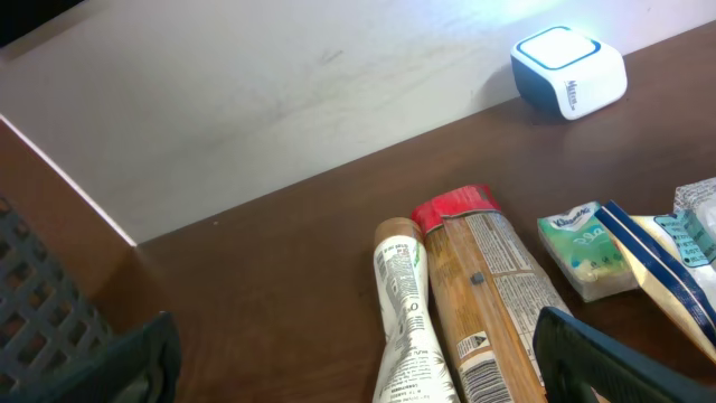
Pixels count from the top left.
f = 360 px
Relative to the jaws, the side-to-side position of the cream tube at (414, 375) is 3 centimetres to the right.
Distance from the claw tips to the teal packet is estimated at 23 centimetres.
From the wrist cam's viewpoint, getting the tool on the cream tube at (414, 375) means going down.
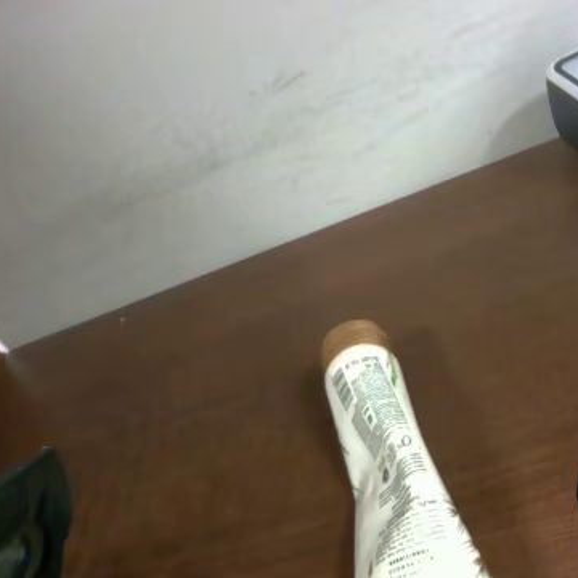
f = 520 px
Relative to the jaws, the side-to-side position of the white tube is 4 centimetres to the right.
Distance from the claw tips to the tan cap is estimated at 24 centimetres.
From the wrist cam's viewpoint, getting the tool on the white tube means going down.
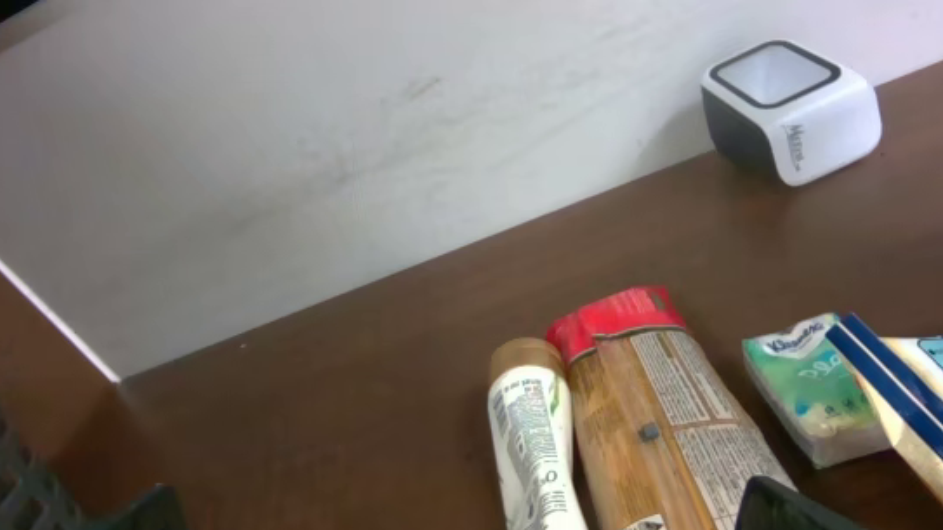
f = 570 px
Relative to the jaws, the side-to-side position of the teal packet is 16 centimetres to the right.
